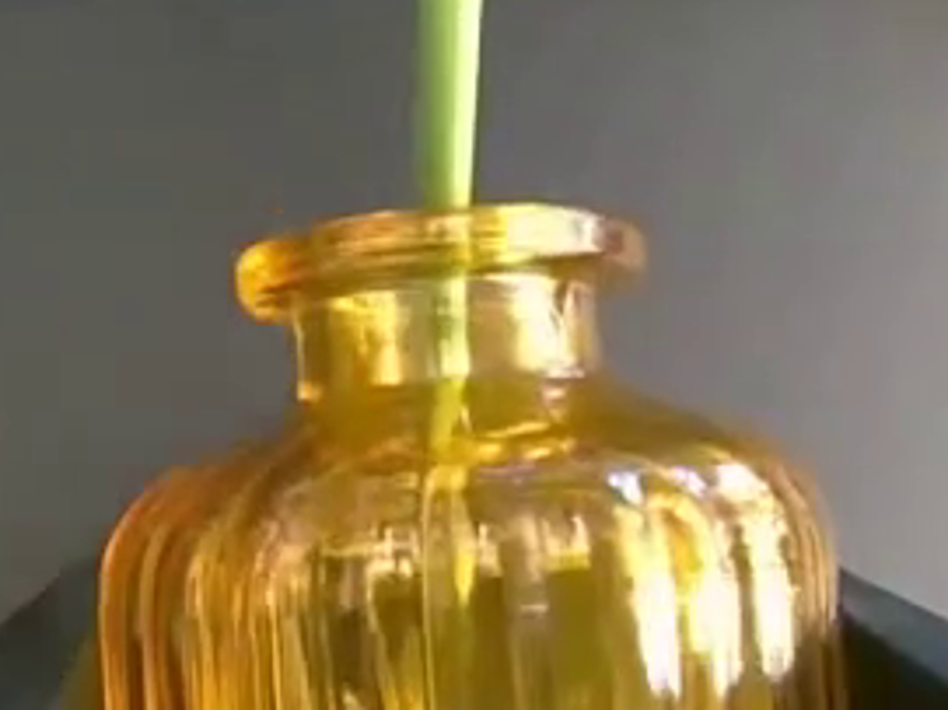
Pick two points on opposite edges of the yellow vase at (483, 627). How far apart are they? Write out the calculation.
True size: about 5.5 cm
Endpoints: (99, 627), (837, 627)
Size in the image = 837 - 99 = 738 px
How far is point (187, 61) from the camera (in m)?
0.159
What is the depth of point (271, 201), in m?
0.155
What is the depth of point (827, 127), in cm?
17.9
